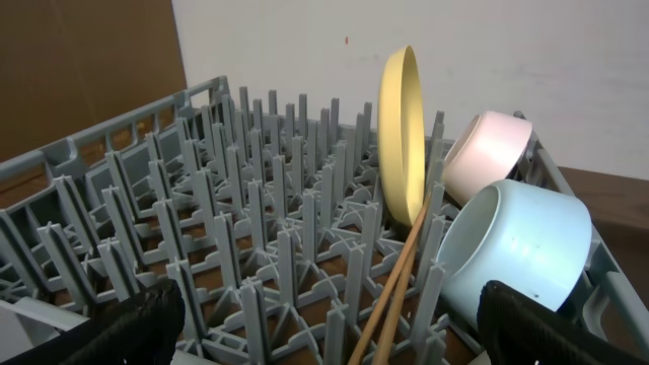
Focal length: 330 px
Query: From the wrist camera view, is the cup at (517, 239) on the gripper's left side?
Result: no
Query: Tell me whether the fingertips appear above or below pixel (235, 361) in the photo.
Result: above
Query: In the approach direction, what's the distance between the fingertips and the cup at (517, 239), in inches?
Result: about 3.5 inches
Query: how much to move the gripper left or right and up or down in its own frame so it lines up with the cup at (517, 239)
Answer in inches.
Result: 4.5 inches to the right; 1.7 inches down
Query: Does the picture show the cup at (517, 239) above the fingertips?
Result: yes
